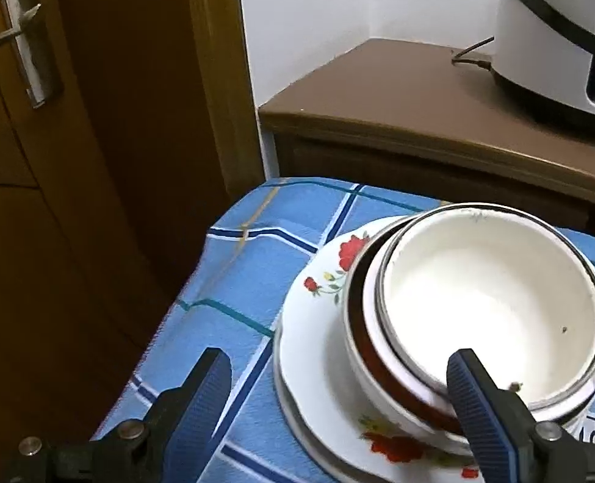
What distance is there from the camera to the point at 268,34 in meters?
0.361

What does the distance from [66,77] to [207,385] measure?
1.428 ft

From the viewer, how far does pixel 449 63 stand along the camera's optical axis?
0.499 m

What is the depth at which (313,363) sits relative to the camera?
0.599 ft

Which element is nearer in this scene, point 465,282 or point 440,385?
point 440,385

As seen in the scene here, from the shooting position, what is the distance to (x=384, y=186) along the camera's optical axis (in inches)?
15.08

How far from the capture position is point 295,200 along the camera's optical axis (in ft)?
1.085

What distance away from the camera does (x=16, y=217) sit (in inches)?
13.80

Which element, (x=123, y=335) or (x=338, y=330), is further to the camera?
(x=123, y=335)

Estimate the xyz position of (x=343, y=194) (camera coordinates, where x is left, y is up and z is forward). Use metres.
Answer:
(-0.040, 0.041, 0.331)

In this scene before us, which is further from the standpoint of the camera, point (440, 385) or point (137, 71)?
point (137, 71)

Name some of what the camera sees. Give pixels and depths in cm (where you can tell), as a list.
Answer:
- red-banded bowl (382,360): 13.0 cm
- metal handle (4,36)
- white enamel bowl (492,305): 17.2 cm

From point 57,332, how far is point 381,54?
63.1cm

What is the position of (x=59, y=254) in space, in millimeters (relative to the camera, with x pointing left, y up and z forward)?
(312, -13, 420)

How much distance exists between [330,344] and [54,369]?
17.80 inches

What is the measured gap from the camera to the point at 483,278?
0.176m

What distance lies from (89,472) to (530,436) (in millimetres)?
101

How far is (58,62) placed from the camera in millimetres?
340
